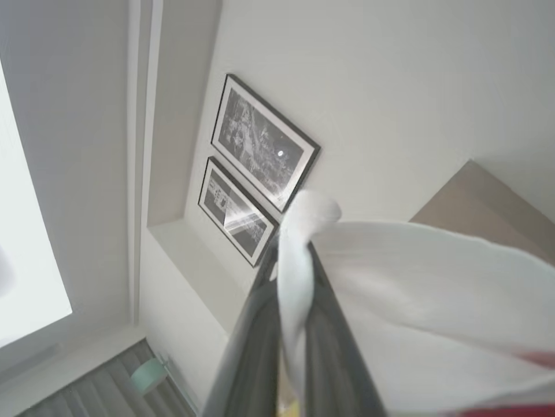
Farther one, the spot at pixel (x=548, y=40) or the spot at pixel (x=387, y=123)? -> the spot at pixel (x=387, y=123)
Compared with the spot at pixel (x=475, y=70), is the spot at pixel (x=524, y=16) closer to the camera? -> yes
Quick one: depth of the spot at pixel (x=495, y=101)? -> about 57.9 centimeters
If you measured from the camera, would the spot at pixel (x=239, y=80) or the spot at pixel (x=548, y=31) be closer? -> the spot at pixel (x=548, y=31)
